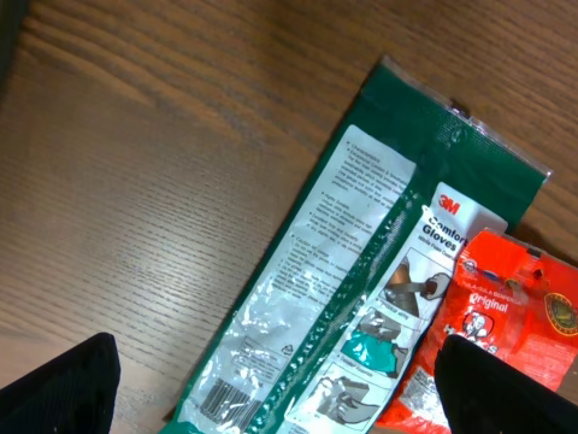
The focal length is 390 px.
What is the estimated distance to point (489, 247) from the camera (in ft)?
0.840

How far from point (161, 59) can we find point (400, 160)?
0.162 m

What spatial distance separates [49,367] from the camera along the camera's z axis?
0.072 m

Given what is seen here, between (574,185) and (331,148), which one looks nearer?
(331,148)

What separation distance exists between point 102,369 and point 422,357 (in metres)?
0.240

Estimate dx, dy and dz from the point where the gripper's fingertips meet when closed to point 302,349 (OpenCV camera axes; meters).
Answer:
(0.014, 0.057, 0.176)

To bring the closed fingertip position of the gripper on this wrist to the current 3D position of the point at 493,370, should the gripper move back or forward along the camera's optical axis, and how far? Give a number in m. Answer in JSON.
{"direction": "back", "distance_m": 0.022}

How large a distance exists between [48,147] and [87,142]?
0.025 m

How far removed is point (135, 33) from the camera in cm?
23.3

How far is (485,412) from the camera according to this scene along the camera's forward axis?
0.075 meters

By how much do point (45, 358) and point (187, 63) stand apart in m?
0.230

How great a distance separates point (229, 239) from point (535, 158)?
213 millimetres

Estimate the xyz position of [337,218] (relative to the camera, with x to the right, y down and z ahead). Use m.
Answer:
(0.031, 0.001, 0.255)

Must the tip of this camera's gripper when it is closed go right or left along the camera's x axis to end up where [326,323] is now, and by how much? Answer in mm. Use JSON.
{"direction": "right", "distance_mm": 30}

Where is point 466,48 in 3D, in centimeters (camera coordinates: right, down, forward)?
(11.2, -10.6, 24.9)

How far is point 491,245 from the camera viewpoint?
256 millimetres

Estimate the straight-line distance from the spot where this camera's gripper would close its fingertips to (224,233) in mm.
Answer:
174

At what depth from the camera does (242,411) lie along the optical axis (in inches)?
10.96

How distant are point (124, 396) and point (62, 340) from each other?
0.201 feet

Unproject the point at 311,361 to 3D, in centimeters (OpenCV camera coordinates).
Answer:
(1.5, 10.0, 27.2)

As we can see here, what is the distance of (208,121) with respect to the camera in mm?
247

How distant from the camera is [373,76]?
247 mm

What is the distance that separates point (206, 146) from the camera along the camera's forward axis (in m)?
0.250

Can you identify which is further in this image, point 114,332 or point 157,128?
point 114,332
